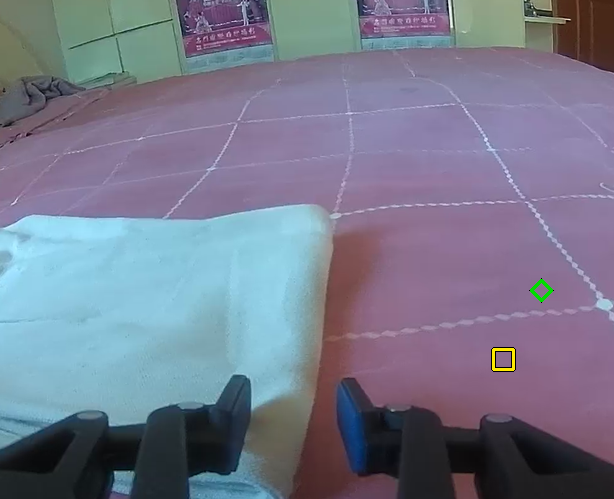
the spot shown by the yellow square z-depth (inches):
7.5
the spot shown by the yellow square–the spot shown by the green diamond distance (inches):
2.4
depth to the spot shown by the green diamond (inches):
9.0
